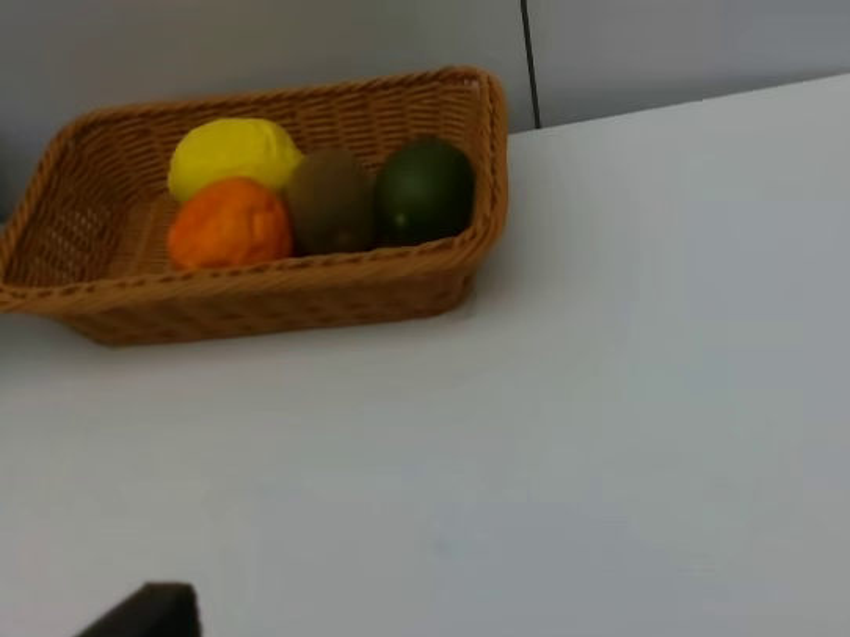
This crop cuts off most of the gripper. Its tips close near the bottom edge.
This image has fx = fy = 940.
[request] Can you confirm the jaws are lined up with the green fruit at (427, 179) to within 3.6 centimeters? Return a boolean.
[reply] False
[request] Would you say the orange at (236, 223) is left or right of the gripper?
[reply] Confirmed: left.
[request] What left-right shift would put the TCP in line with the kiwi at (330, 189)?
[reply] 9.6 centimeters left, more or less.
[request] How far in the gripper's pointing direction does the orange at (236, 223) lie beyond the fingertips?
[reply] I'd say 40.7 centimeters.
